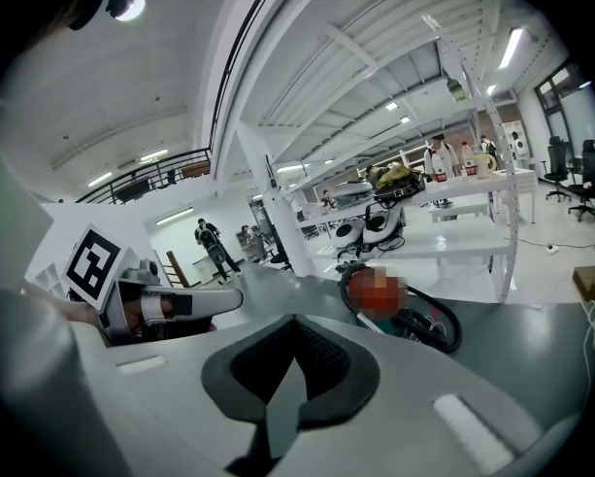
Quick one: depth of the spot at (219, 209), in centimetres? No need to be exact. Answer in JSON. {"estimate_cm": 454}
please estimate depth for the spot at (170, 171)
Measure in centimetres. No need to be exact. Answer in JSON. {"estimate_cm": 308}
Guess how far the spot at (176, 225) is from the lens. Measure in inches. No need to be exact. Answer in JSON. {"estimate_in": 142}
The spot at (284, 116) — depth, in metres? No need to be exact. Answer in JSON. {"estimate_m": 2.28}
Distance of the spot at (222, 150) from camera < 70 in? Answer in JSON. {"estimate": false}
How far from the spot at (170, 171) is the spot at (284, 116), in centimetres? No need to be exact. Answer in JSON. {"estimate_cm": 341}
